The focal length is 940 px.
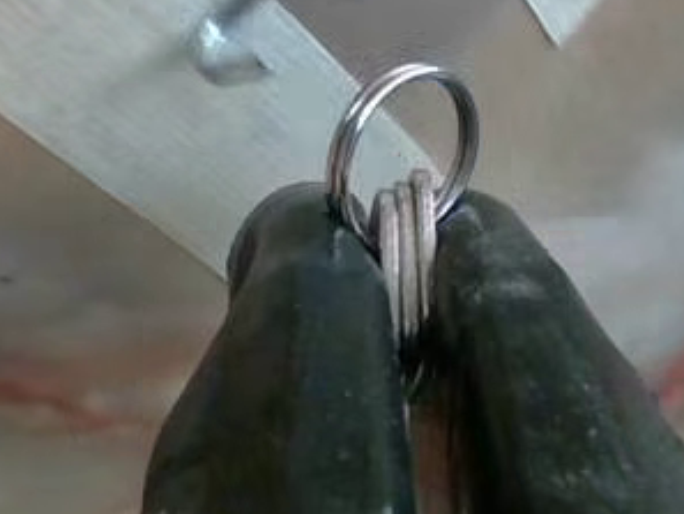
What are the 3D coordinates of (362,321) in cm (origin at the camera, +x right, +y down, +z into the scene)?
(0.2, 0.5, 7.4)

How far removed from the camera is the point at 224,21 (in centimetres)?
11.4

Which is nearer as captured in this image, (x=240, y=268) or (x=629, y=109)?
(x=240, y=268)

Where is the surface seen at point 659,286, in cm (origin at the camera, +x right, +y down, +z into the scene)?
(5.8, 0.5, 17.2)

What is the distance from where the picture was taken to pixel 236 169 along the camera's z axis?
127mm

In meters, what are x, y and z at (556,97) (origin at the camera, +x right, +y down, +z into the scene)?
(0.032, -0.024, 0.139)

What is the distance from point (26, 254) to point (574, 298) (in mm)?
79

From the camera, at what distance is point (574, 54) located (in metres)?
0.135

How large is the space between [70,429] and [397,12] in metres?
0.083

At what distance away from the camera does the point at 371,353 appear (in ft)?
0.234

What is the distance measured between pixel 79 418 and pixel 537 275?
93 mm

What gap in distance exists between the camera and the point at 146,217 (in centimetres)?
12.8

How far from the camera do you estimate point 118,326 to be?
13.8 cm

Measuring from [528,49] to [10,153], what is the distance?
7.3cm

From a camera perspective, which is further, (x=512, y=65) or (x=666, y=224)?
(x=666, y=224)

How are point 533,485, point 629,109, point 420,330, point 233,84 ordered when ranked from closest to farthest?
point 533,485, point 420,330, point 233,84, point 629,109

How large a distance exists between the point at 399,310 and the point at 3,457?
88 mm

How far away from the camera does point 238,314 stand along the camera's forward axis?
7.7 centimetres

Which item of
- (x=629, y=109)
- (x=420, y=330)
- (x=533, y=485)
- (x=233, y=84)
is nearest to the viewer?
(x=533, y=485)

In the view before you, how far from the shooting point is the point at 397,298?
9.0 centimetres

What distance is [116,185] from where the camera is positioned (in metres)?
0.123

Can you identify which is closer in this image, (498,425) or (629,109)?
(498,425)
